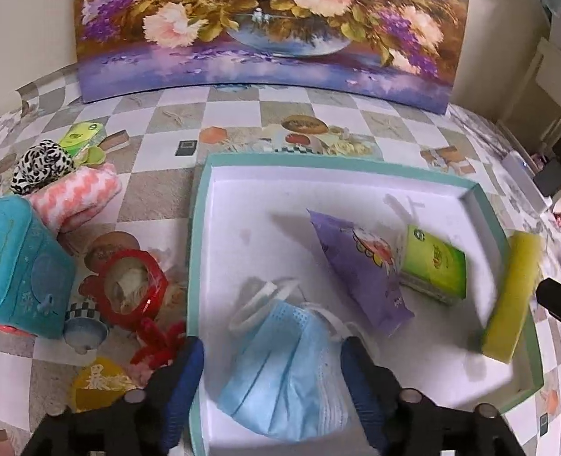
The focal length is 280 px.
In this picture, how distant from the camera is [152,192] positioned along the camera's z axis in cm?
23.4

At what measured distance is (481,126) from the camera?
43.5cm

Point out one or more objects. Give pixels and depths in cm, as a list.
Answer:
- pale blue pleated face mask [289,376]: 13.8 cm

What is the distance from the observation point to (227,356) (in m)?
0.162

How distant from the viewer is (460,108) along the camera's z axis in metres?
0.457

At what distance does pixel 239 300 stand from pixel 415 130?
0.332 meters

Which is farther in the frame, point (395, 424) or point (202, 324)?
point (202, 324)

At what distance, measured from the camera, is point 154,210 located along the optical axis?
22.3 cm

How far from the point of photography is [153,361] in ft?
0.459

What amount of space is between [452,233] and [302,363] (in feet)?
0.684

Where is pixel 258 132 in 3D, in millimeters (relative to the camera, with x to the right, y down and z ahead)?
(-23, -105, 293)

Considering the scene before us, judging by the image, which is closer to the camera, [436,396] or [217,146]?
[436,396]

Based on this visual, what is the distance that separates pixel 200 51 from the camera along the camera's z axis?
0.318m

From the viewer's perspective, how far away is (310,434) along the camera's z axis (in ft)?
0.427

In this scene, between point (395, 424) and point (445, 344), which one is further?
point (445, 344)

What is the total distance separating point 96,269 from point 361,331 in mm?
209

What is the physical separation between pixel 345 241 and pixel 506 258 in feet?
0.648

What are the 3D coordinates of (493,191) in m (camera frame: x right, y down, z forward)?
(0.301, -0.065, 0.311)
